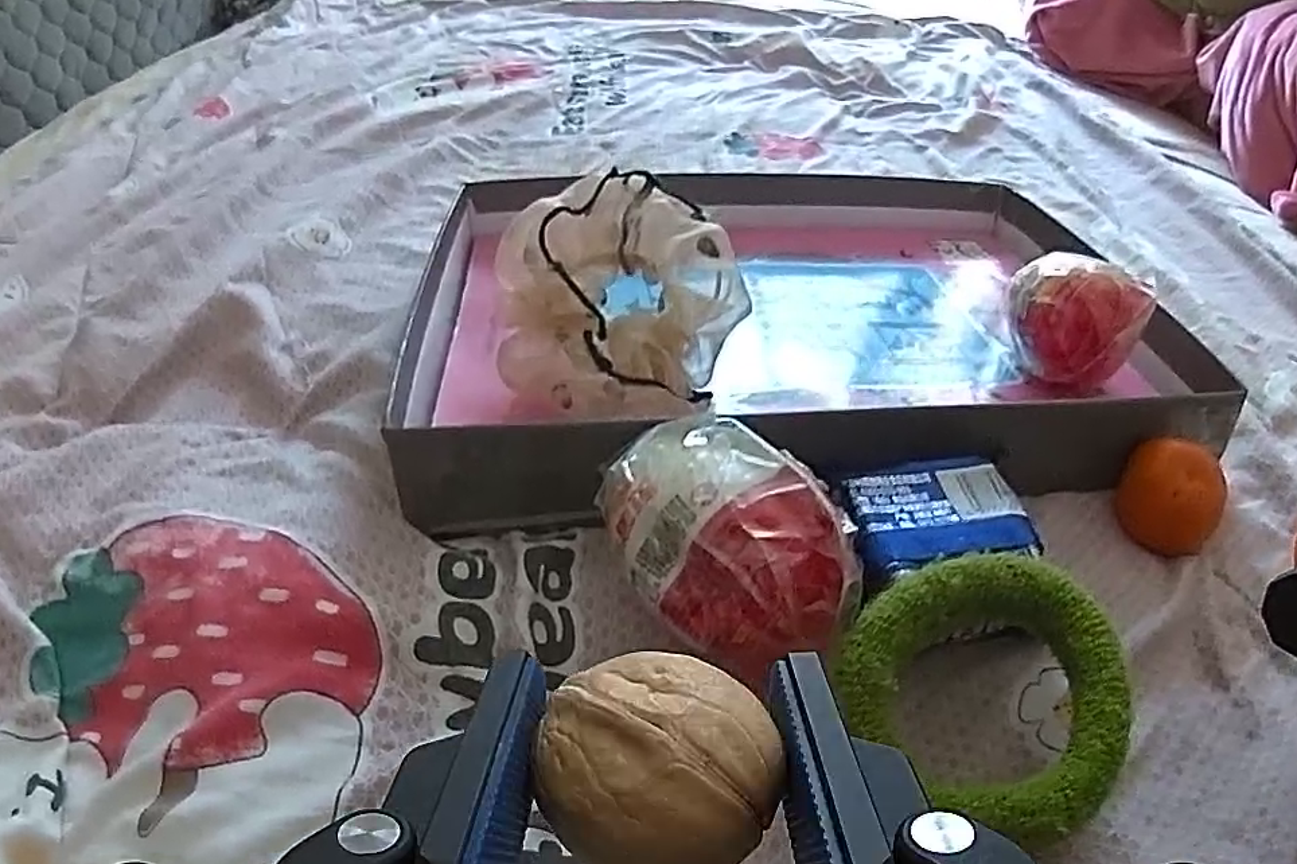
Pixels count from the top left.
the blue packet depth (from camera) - 221 mm
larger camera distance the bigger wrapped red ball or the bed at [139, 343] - The bed
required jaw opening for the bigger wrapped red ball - 48 mm
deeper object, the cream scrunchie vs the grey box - The cream scrunchie
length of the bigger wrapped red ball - 68 mm
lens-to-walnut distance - 94 mm
